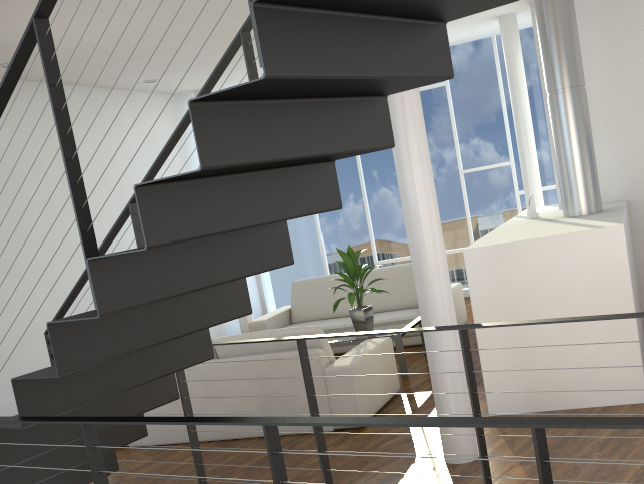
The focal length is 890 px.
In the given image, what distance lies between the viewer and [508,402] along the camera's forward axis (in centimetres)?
435

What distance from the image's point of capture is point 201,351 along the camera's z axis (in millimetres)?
3473

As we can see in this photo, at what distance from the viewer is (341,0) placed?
85.5 inches

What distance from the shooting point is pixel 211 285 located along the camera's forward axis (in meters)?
2.87

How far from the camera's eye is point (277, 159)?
2.42 meters

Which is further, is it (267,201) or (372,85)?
(267,201)

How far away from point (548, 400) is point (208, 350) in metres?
1.77

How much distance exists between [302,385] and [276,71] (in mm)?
2810

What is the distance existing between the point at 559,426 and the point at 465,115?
7.26 metres

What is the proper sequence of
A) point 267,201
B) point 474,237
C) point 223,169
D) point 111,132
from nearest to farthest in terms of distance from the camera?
point 223,169 → point 267,201 → point 111,132 → point 474,237

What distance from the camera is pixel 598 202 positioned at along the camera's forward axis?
5.15m

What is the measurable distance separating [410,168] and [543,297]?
1.06 m

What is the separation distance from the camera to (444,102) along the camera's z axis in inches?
345

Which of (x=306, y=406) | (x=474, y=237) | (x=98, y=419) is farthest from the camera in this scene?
(x=474, y=237)

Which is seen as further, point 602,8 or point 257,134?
point 602,8

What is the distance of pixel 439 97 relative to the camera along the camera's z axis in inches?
345

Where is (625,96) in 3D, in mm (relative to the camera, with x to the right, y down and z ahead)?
(1926, -916, 5759)

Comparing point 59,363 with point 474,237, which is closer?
point 59,363

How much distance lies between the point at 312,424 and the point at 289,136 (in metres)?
0.84

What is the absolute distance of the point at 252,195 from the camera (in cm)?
270

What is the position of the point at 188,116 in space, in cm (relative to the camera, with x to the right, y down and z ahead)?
(-50, -46, 337)

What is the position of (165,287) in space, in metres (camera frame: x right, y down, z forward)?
(-0.48, 0.14, 2.70)

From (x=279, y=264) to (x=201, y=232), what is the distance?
2.26 feet
